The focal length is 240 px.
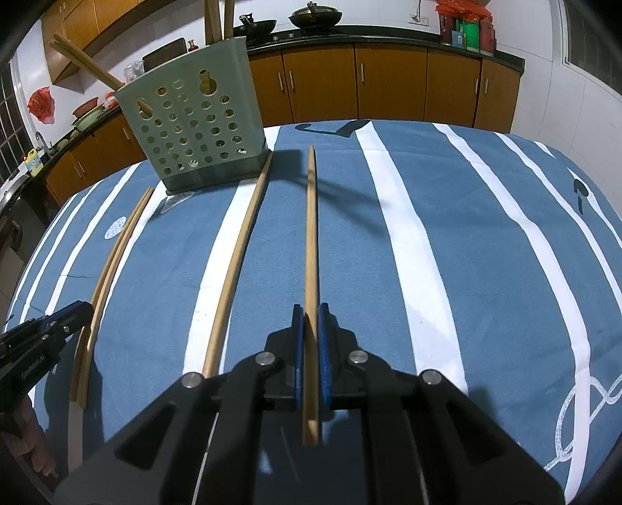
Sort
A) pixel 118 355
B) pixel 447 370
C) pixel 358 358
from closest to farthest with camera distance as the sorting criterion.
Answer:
pixel 358 358
pixel 447 370
pixel 118 355

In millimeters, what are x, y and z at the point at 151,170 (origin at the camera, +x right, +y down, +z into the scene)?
(-250, -132, 303)

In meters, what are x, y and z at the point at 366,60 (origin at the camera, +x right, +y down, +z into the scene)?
(0.306, -1.029, 0.933)

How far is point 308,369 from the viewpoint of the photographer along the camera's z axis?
0.108m

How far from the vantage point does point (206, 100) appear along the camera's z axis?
164 millimetres

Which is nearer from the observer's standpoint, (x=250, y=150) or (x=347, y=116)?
(x=250, y=150)

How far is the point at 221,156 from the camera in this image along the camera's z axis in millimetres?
215

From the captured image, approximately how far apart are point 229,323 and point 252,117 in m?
0.176

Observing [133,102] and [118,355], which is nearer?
[118,355]

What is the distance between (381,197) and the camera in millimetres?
193

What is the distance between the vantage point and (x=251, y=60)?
93.6 centimetres

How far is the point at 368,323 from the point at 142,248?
0.211 meters

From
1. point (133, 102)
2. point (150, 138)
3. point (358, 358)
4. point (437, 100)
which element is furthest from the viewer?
point (437, 100)

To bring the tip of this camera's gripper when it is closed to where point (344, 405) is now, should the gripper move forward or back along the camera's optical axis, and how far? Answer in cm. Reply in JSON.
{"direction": "back", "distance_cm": 6.9}

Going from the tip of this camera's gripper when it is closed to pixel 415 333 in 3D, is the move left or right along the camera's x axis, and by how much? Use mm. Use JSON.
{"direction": "right", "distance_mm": 58}

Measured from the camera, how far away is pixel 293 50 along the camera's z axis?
904mm

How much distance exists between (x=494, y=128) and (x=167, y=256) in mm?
1902

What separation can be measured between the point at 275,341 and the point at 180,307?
0.097 m

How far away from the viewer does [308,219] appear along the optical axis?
17.9 centimetres

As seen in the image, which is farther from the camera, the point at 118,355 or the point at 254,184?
the point at 254,184

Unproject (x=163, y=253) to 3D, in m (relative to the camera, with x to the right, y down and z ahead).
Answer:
(-0.129, 0.000, 0.184)

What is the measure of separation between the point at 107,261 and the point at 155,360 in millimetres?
140

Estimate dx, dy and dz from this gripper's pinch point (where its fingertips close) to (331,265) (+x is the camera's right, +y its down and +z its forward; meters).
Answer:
(0.013, -0.029, 0.026)

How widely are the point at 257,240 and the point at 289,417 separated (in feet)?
0.408

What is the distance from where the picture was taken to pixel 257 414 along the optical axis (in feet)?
0.174

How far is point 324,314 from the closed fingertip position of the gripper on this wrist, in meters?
0.025

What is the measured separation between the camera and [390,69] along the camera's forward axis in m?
0.960
